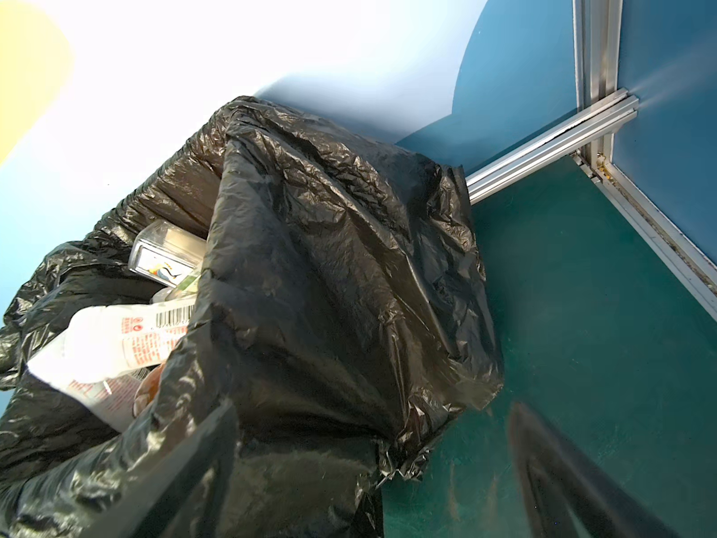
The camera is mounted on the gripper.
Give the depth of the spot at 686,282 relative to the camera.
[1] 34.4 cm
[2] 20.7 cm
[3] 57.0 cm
[1] 34.4 cm
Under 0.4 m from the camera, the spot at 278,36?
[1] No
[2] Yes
[2] Yes
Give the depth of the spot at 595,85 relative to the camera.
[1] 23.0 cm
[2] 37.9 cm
[2] 37.9 cm
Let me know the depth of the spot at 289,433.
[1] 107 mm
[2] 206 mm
[2] 206 mm
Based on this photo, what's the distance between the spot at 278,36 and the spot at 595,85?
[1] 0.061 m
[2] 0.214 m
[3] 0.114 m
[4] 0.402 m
[4] 0.402 m
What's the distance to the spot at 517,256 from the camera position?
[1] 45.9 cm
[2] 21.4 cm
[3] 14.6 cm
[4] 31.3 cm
[1] 45.9 cm
